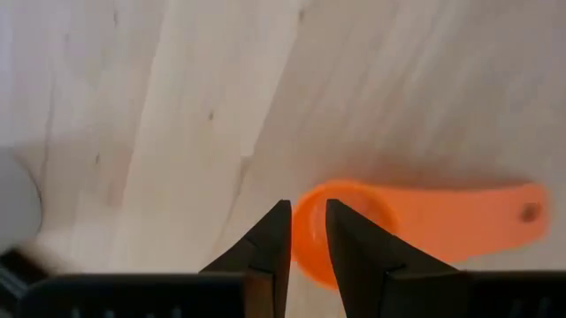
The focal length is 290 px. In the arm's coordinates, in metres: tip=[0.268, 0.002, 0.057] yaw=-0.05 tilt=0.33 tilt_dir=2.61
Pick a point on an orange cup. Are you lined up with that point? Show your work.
Orange cup: pixel (378, 210)
Spot straight below the gripper: (335, 172)
Error right in the image: about 0.026 m
Error up in the image: about -0.013 m
Image right, in the arm's axes = (cos(yaw), sin(yaw)) = (cos(-0.05), sin(-0.05)) = (0.999, -0.050)
Image up, in the arm's axes = (-sin(yaw), cos(yaw)) = (0.050, 0.999)
Move = error right * image right + error up * image up = 0.026 * (0.999, -0.050) + (-0.013) * (0.050, 0.999) = (0.025, -0.014) m
New position = tip + move = (0.268, 0.002) + (0.025, -0.014) = (0.293, -0.012) m
Length of the move = sqrt(0.025^2 + (-0.014)^2) = 0.029 m
Lined up (within 0.02 m)? 0.029 >= 0.02, so no
